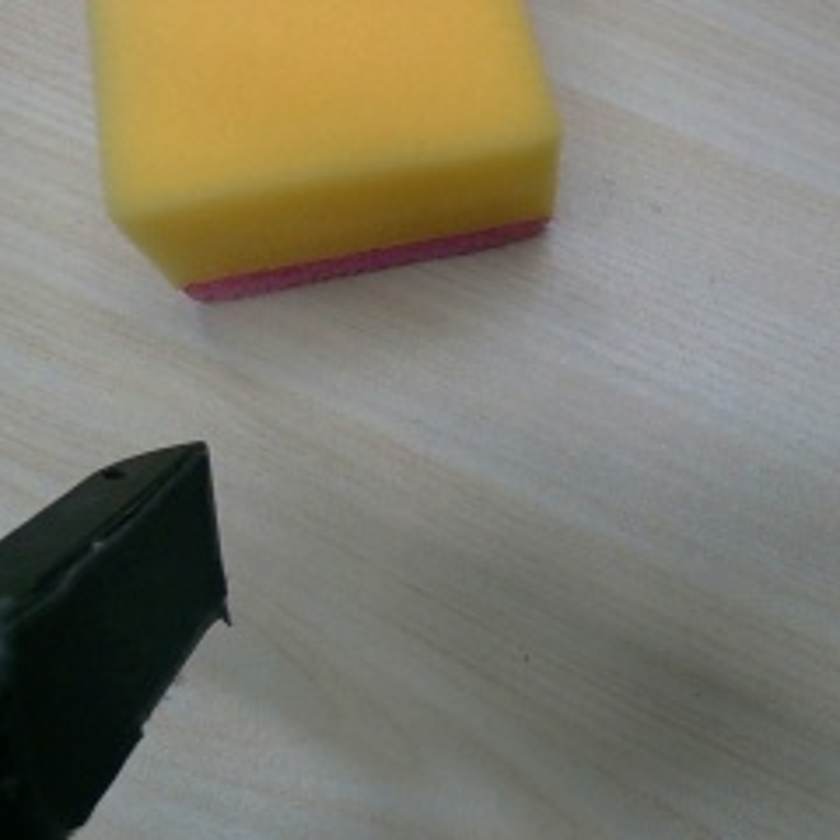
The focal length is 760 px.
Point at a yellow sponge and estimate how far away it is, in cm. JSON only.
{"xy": [320, 124], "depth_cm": 11.4}
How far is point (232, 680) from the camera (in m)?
0.126
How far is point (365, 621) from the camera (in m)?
0.129
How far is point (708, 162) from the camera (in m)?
0.152
